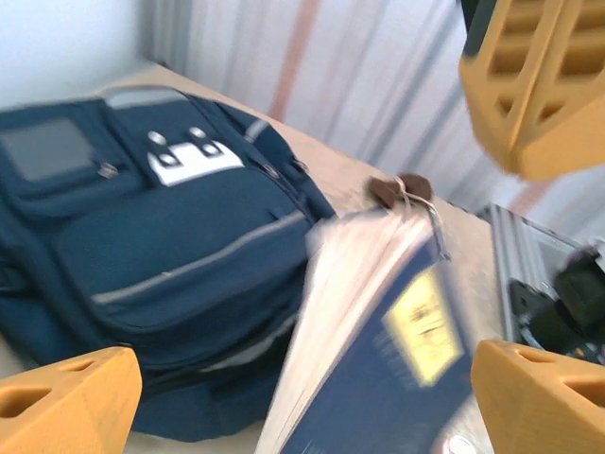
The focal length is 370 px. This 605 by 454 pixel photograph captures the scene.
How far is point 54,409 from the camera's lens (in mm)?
65

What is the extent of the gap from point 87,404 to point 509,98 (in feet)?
0.437

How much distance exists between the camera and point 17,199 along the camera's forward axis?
34.7 cm

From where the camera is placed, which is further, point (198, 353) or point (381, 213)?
point (381, 213)

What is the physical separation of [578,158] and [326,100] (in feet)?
2.150

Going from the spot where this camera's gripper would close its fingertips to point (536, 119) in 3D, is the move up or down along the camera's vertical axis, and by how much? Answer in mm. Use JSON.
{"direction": "up", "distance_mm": 64}

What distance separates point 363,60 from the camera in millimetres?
658

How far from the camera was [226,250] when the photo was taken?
369 mm

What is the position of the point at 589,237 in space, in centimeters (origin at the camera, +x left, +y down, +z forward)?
(-57.7, 2.6, 72.3)

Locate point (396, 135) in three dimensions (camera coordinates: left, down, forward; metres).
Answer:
(-0.192, -0.174, 0.720)

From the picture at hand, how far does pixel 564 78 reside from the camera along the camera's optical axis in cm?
10.4

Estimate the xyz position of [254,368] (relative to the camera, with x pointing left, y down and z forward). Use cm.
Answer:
(3.6, 11.9, 30.4)

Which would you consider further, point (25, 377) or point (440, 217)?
point (440, 217)

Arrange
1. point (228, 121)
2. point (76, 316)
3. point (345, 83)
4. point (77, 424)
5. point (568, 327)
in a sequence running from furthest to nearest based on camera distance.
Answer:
1. point (345, 83)
2. point (228, 121)
3. point (568, 327)
4. point (76, 316)
5. point (77, 424)

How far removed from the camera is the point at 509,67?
0.379 feet

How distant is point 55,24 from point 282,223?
1.624 feet

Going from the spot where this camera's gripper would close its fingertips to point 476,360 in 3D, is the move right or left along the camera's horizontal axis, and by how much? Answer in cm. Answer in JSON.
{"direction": "right", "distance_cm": 4.4}

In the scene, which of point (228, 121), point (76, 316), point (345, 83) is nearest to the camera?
point (76, 316)

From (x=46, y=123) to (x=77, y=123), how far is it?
0.031m

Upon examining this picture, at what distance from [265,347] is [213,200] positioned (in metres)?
0.175

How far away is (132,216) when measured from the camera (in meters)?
0.362

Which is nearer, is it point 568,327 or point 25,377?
point 25,377

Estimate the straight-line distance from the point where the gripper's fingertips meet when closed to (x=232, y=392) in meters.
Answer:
0.221

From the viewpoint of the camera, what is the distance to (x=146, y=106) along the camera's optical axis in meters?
0.496

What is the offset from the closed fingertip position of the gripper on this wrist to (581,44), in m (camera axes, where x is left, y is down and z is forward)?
(-0.077, -0.084, 0.007)

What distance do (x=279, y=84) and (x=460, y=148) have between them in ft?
1.227

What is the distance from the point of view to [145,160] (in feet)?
1.407
